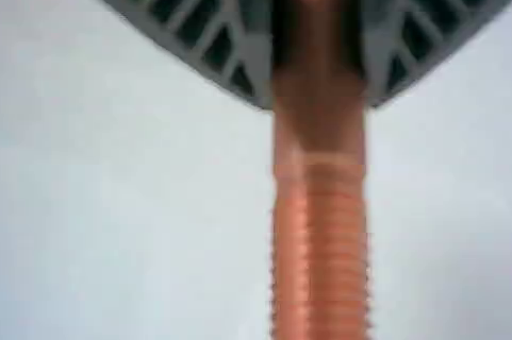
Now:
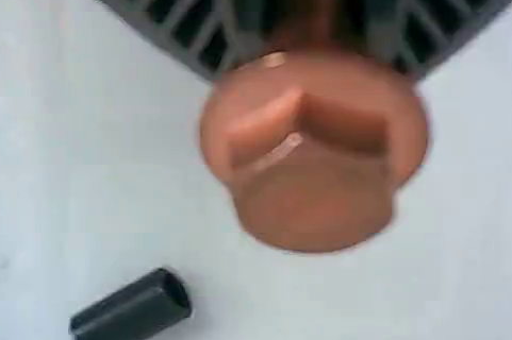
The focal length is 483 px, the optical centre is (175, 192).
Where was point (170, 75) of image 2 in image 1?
[462, 252]
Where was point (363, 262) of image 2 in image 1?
out of view
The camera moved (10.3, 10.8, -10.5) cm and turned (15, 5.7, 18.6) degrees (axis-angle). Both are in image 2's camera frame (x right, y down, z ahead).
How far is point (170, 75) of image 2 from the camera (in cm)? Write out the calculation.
In image 1: (462, 252)
Lens distortion: small
With the camera's turn undone = (462, 252) rotated by (-15, -5.7, -18.6) degrees = (435, 289)
Parallax in x = 435 - 170 = 265 px
Pixels from centre = 435 - 175 = 260 px
Depth = (focal length · move right - pixels from centre · move ahead) / parallax = (483 · 10.3 - 260 · (-10.5)) / 265 = (4974.9 - (-2730)) / 265 = 7704.9 / 265 = 29.1 cm
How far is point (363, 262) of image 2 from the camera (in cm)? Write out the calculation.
In image 1: out of view, so can't triangulate
Estimated depth ≈ 31.6 cm
